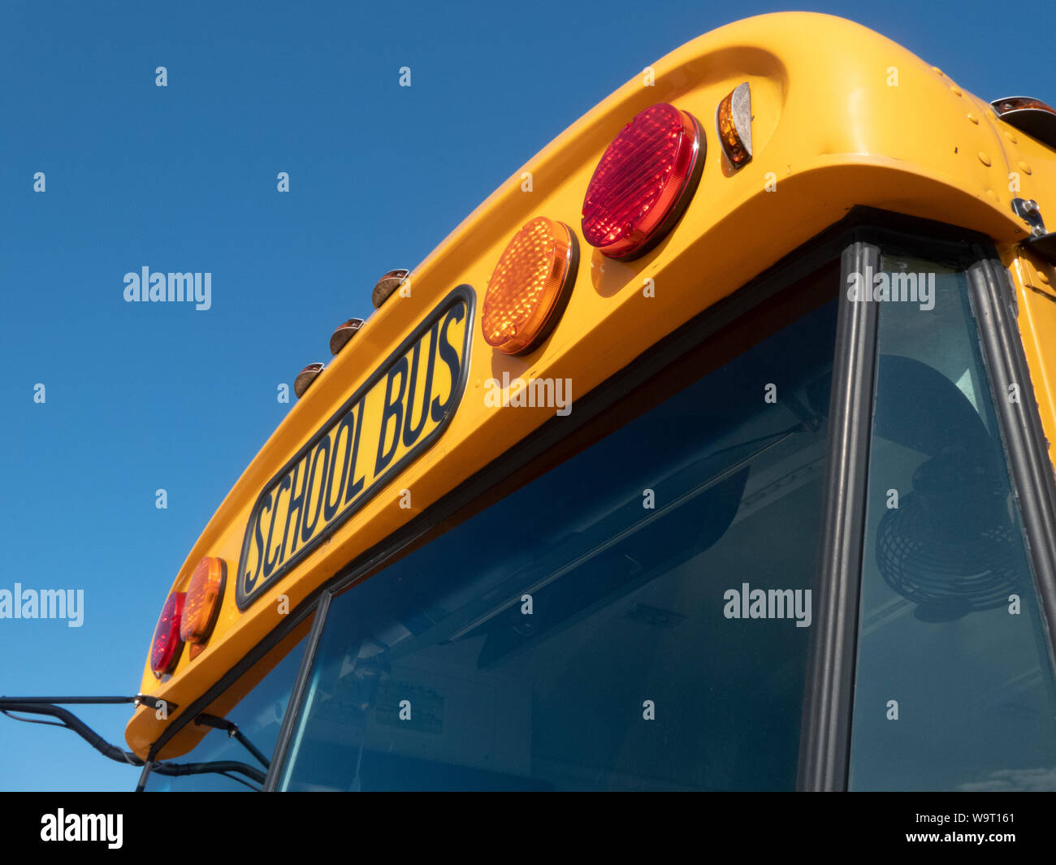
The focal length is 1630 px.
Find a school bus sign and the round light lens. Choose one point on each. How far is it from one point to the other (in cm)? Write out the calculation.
School bus sign: at (360, 447), depth ≈ 236.5 cm
Round light lens: at (643, 182), depth ≈ 180.1 cm
Gap across the image ≈ 47.5 cm
Depth gap = 236.5 − 180.1 = 56.4 cm
Straight-line distance = √(gap across the image² + depth gap²) = √(47.5² + 56.4²) = 73.7 cm
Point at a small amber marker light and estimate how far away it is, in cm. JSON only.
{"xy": [529, 287], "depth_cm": 195.4}
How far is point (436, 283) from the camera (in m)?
2.28
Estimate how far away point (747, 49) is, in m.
1.76
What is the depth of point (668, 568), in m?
1.74
